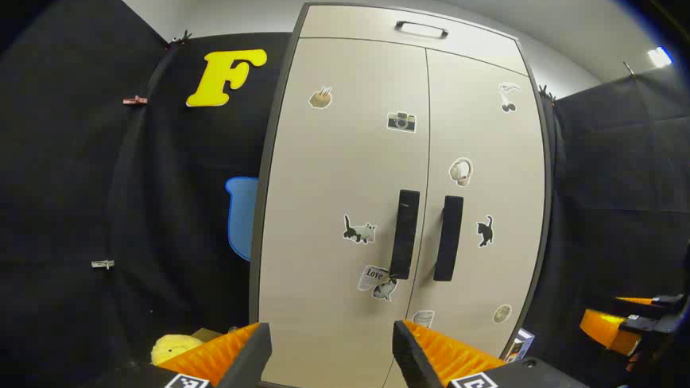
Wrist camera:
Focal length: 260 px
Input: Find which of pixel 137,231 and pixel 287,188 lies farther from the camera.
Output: pixel 137,231
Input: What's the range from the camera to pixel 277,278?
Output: 38.4 centimeters
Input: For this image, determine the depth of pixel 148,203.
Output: 72.7 centimeters
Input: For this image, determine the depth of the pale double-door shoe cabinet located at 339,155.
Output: 39.5 centimeters
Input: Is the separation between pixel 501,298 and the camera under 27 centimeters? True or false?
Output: false
